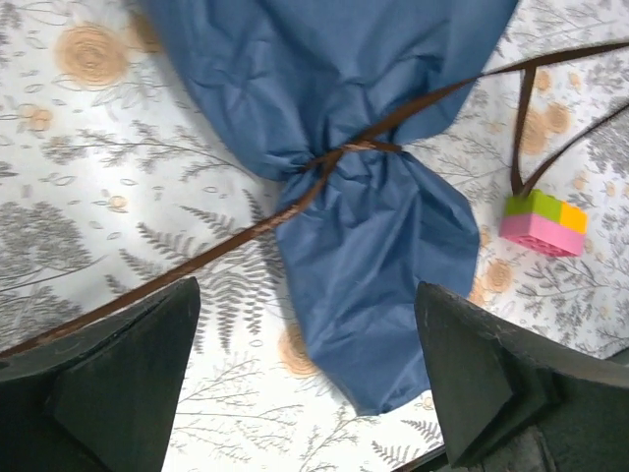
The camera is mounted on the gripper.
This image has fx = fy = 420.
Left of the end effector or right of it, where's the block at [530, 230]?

right

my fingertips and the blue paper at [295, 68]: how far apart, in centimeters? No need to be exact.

15 cm

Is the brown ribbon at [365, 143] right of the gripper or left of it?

right

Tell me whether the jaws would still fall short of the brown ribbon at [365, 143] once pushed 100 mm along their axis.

yes

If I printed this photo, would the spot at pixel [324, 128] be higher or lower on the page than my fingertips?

higher

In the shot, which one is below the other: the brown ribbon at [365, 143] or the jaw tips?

the jaw tips

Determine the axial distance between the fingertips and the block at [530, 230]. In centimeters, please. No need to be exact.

15 cm

